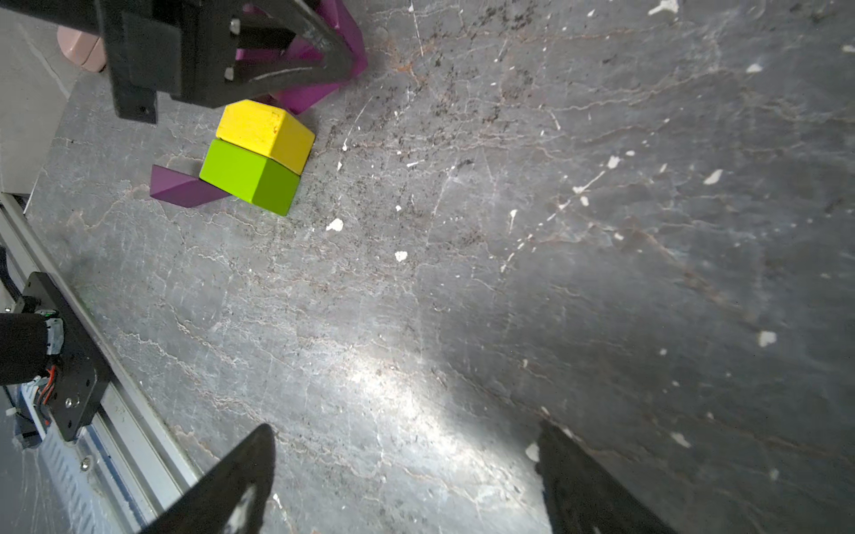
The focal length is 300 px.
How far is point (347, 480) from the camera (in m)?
0.171
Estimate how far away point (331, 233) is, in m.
0.197
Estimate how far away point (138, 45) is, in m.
0.109
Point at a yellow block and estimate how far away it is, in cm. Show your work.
Location: (256, 127)
Edge pixels: (224, 111), (309, 151)
Apparent size = √((309 − 224)² + (151 − 111)²) = 94 px
Real size ≈ 6.4 cm
Depth = focal length × real size / apparent size = 300 × 6.4 / 94 = 20.4 cm
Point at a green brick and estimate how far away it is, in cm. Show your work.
Location: (245, 173)
Edge pixels: (205, 159), (294, 194)
Apparent size = √((294 − 205)² + (194 − 159)²) = 96 px
Real size ≈ 6.5 cm
Depth = focal length × real size / apparent size = 300 × 6.5 / 96 = 20.3 cm
